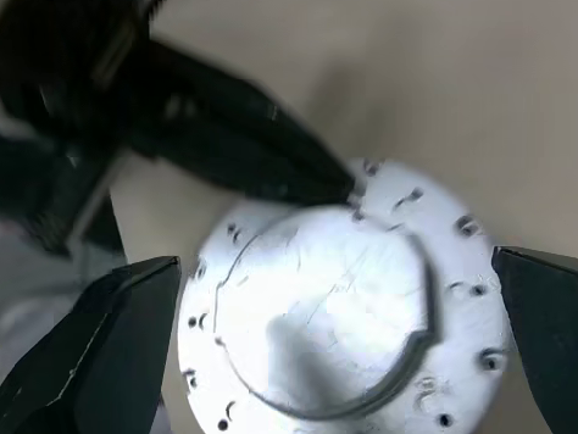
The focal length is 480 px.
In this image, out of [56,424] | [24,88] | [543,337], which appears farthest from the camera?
[24,88]

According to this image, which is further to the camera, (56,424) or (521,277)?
(521,277)

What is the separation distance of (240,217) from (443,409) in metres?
0.085

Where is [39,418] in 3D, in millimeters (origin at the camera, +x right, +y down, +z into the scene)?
(-29, 24, 55)

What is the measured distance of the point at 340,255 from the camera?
14.7 centimetres

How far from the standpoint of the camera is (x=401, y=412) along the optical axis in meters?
0.132

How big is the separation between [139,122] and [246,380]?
8.6cm

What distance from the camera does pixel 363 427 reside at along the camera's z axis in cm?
13.5

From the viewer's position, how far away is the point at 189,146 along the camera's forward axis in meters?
0.144

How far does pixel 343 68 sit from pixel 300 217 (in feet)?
0.237

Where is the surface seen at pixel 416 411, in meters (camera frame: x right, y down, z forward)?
(0.035, 0.053, 0.131)

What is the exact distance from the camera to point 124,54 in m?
0.129

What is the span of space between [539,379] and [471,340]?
1.94 inches

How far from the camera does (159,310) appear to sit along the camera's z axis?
0.278 ft

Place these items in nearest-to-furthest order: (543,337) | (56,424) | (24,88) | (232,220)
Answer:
(56,424) < (543,337) < (24,88) < (232,220)

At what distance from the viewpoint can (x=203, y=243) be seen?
19.0 centimetres

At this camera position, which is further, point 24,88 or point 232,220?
point 232,220

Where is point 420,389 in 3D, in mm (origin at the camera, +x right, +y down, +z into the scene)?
(36, 47, 132)

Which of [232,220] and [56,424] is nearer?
[56,424]

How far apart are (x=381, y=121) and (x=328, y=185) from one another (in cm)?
4.6

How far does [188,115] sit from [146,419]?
93 mm

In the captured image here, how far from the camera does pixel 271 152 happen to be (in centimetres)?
14.5

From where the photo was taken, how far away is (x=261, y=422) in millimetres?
147
